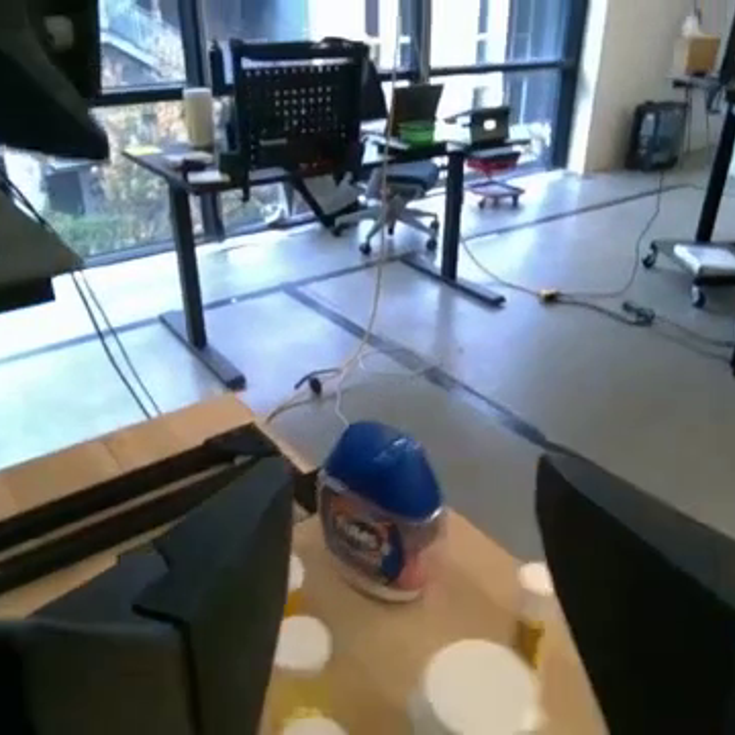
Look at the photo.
Prompt: If I'm the end effector, what's the offset to the white cap at 305,635 from my fingertips, in millimeters?
Response: 34 mm to the left; 142 mm down; 118 mm forward.

Prompt: If I'm the end effector, what's the offset to the blue-lidded jar from my fingertips, in millimeters?
Response: 3 mm to the left; 115 mm down; 188 mm forward.

